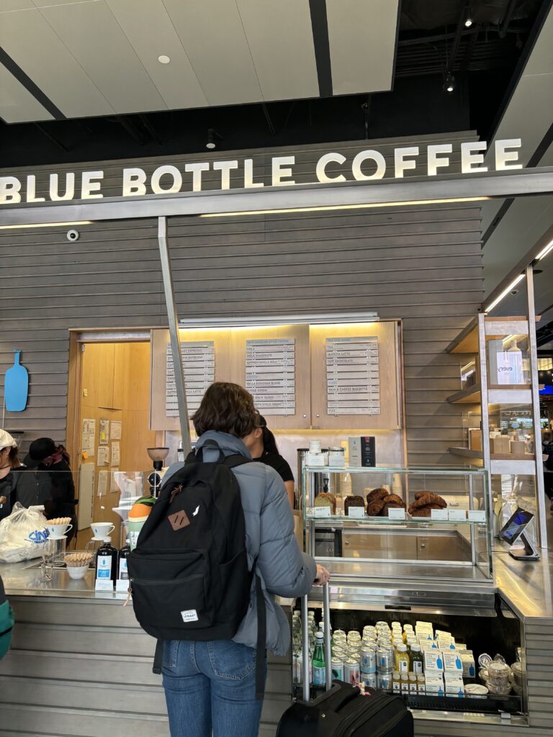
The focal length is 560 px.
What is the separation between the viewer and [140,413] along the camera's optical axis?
8.57 m

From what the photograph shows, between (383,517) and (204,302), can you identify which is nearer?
(383,517)

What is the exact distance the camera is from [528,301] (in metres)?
3.57

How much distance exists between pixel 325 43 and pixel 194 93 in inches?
48.9

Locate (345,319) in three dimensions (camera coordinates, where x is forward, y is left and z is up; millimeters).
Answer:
(4941, -609, 437)

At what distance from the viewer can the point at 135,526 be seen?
2.18 metres

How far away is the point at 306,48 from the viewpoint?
4.34 m

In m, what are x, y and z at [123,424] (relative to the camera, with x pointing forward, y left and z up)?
(7.69, 2.11, -0.78)

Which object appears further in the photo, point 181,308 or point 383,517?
point 181,308

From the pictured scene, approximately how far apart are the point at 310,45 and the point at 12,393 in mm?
4295

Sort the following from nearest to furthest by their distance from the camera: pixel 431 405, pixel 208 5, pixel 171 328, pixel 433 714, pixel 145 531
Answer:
pixel 145 531
pixel 433 714
pixel 171 328
pixel 208 5
pixel 431 405

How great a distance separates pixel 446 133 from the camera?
532 centimetres

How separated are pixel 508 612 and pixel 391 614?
43cm

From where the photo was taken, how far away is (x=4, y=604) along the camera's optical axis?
5.89 ft

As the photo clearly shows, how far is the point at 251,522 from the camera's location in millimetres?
1488

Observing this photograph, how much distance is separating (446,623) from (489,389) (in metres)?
1.97

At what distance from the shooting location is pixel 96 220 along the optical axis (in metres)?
2.19

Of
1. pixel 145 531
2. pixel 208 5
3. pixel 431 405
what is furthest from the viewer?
pixel 431 405

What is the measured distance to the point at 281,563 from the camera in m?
1.49

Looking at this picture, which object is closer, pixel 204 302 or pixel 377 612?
pixel 377 612

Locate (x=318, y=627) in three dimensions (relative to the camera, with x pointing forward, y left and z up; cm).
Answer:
(221, -17, -103)

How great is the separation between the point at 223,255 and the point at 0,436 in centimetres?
313

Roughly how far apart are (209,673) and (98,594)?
2.69ft
